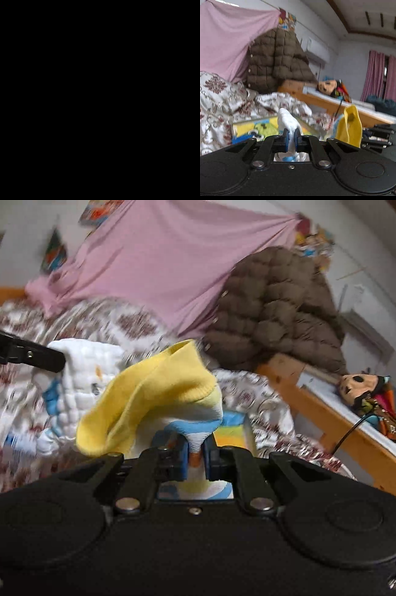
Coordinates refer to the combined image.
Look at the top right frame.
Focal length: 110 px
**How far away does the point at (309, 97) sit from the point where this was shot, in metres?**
Its depth is about 0.770 metres.

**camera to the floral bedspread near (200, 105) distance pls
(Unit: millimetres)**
437 millimetres from the camera.

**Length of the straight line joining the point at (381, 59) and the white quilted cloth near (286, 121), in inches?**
It comes to 127.9 inches.

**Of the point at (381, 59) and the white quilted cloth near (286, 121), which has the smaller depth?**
Should be the white quilted cloth near (286, 121).

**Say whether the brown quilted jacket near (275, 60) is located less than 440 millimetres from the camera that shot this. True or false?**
false

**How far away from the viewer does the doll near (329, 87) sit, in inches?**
Close to 33.3 inches.

